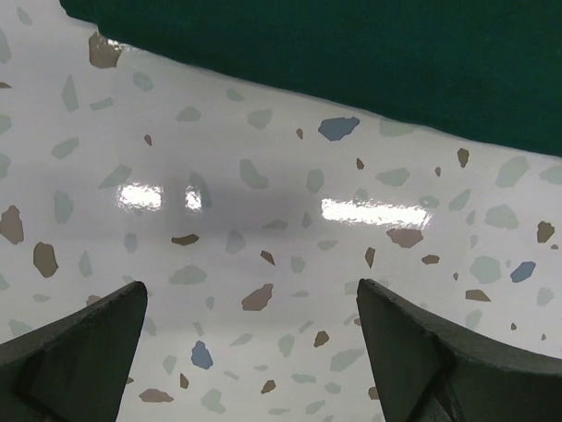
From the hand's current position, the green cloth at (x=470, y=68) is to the right.
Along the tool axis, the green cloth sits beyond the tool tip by 8.3 centimetres.
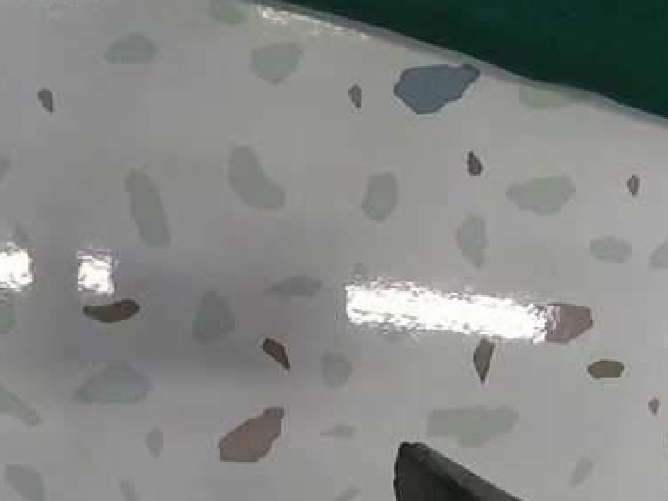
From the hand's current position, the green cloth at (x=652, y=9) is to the right.
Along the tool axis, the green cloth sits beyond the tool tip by 7.9 centimetres.
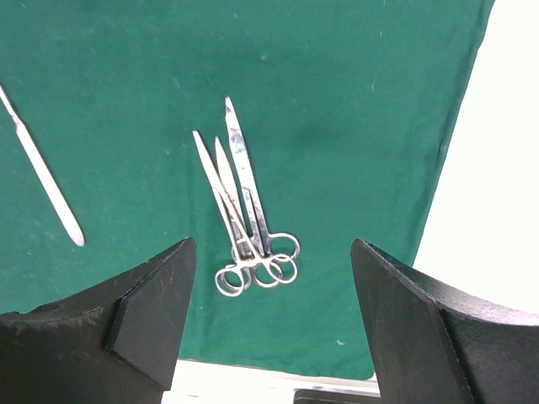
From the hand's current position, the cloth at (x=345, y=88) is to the right.
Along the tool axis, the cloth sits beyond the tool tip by 11.3 centimetres.
